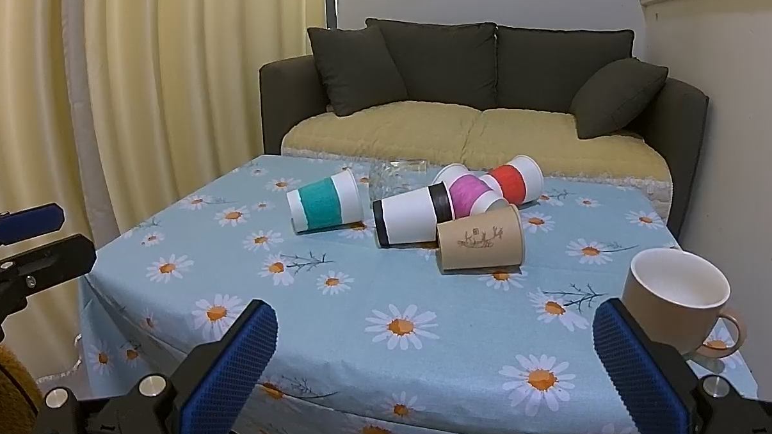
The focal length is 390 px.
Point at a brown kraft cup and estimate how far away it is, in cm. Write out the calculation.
Position in the image: (480, 246)
Edges: (438, 241), (522, 234)
Span in pixels = sqrt((522 - 438)^2 + (241 - 234)^2) = 84 px
True span ≈ 9.0 cm
Distance from the camera = focal length * true span / span in pixels = 390 * 9.0 / 84 = 41.8 cm
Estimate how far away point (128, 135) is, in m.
0.838
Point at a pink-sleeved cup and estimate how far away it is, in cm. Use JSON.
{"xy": [469, 194], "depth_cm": 50.5}
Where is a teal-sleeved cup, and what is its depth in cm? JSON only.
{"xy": [326, 201], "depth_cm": 49.4}
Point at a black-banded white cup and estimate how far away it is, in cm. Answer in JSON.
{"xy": [415, 214], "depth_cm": 46.0}
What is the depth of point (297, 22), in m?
1.585
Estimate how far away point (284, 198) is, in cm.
61.6
